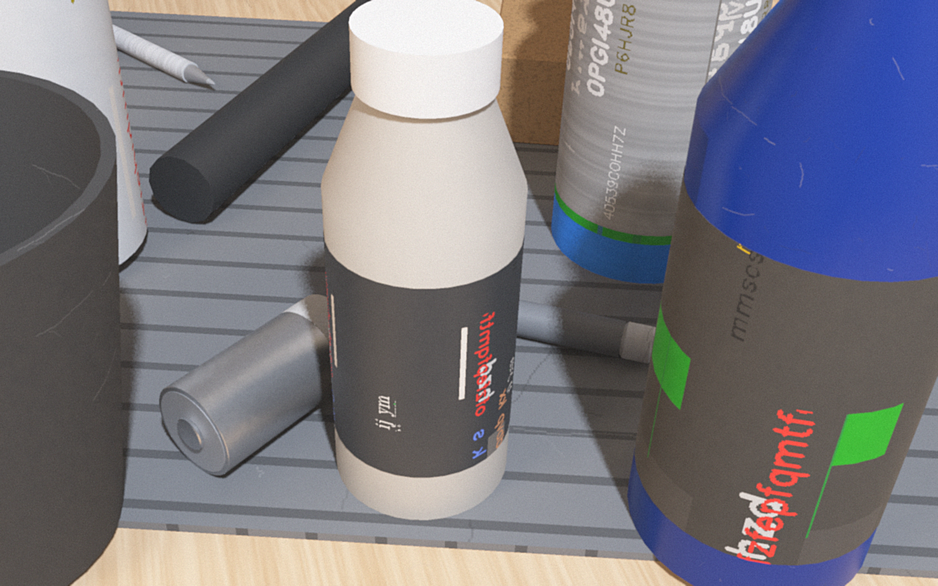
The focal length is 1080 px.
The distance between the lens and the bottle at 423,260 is 21.8 cm.
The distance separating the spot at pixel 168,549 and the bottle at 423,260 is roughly 10.1 cm.
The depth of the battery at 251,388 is 26.7 cm.
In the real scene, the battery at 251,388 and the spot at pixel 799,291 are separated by 13.6 cm, point to point.
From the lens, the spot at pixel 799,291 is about 19.6 cm away.
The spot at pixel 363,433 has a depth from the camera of 25.3 cm.
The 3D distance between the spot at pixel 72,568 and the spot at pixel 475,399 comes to 9.9 cm.
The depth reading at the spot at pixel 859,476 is 22.4 cm.
